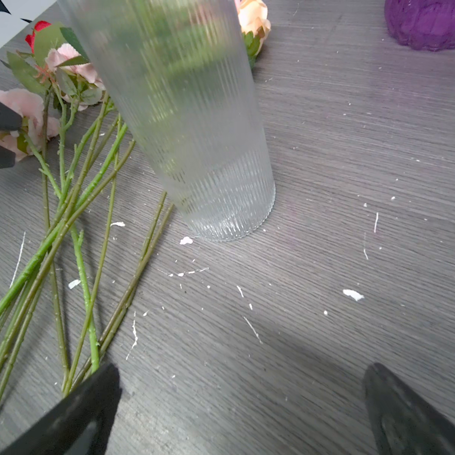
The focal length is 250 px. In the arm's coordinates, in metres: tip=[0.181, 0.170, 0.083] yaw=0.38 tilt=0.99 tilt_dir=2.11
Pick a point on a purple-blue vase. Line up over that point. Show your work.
Purple-blue vase: at (427, 24)
Going straight down, the gripper lands at: (270, 378)
Offset right in the image ≈ 0.172 m
Offset up in the image ≈ 0.283 m
Image right, in the arm's axes = (cos(yaw), sin(yaw)) = (cos(0.38), sin(0.38)) = (0.929, 0.371)
Image up, in the arm's axes = (-sin(yaw), cos(yaw)) = (-0.371, 0.929)
Move = offset right × image right + offset up × image up = 0.172 × (0.929, 0.371) + 0.283 × (-0.371, 0.929) = (0.055, 0.327) m
Goal = tip + move = (0.181, 0.170) + (0.055, 0.327) = (0.236, 0.497) m
Length of the move = √(0.055² + 0.327²) = 0.332 m
Lined up before the move (within 0.02 m)? 0.332 ≥ 0.02, so no
